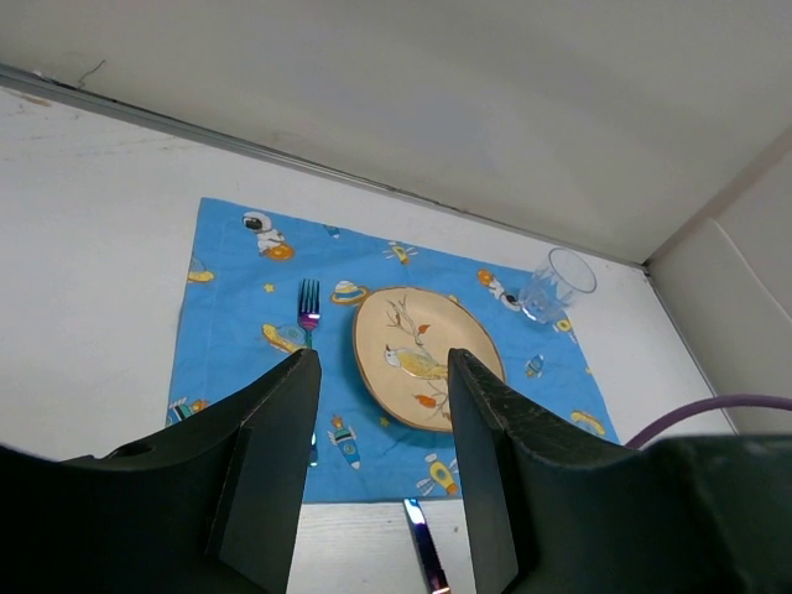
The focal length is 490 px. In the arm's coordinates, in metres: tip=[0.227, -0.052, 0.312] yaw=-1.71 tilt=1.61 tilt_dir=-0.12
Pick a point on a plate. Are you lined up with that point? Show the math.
Plate: pixel (405, 331)
Where the gripper would land if lowered vertically: (220, 575)
Gap right in the image ≈ 0.153 m
Gap up in the image ≈ 0.278 m
Image right, in the arm's axes = (cos(yaw), sin(yaw)) = (cos(-1.71), sin(-1.71)) = (-0.139, -0.990)
Image up, in the arm's axes = (-sin(yaw), cos(yaw)) = (0.990, -0.139)
Move = gap right × image right + gap up × image up = 0.153 × (-0.139, -0.990) + 0.278 × (0.990, -0.139) = (0.254, -0.190) m
New position = tip + move = (0.227, -0.052) + (0.254, -0.190) = (0.481, -0.242) m
Length of the move = √(0.254² + (-0.190)²) = 0.317 m
Lined up (within 0.02 m)? 0.317 ≥ 0.02, so no
